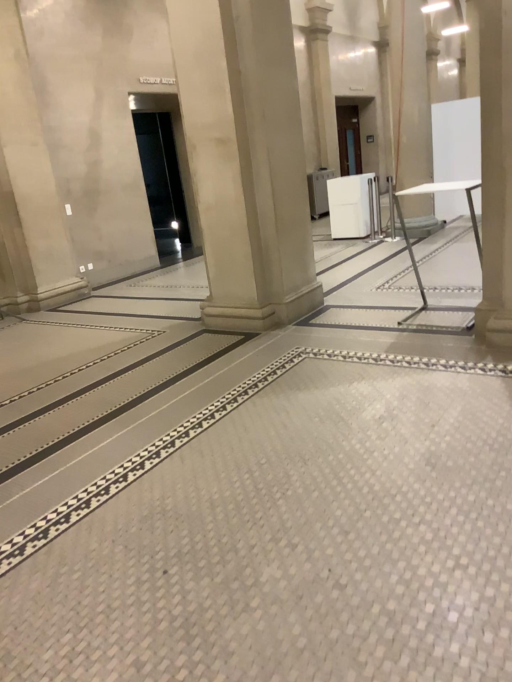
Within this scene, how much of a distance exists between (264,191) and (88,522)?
10.7ft

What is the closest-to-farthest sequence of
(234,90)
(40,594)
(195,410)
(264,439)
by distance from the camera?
(40,594) < (264,439) < (195,410) < (234,90)

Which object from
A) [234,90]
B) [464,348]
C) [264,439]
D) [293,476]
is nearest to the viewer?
[293,476]

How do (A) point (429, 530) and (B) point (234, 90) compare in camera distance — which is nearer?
(A) point (429, 530)

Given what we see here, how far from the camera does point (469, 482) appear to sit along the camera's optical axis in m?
2.56

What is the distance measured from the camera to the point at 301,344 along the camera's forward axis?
15.3 feet

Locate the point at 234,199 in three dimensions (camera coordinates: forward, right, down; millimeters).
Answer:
(4992, -177, -1179)

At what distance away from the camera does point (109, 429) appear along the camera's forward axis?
361cm

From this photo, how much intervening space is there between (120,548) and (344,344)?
2.61 metres

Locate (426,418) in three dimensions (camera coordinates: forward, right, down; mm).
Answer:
(3186, 967, 477)

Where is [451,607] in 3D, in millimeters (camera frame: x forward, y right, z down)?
(1890, 653, 915)

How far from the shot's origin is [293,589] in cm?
207

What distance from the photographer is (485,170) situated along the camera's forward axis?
4.12m

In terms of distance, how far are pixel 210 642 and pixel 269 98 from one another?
421cm

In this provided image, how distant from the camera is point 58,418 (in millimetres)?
3852

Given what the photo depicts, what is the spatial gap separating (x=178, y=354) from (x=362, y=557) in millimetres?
2904

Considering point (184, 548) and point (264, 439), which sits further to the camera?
point (264, 439)

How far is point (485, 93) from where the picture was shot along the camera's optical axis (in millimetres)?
3869

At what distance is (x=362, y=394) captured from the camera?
142 inches

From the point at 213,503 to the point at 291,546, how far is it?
1.63ft

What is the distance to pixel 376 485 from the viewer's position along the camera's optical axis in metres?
2.63

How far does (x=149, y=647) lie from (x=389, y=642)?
0.79 m

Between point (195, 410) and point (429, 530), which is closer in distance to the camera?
point (429, 530)
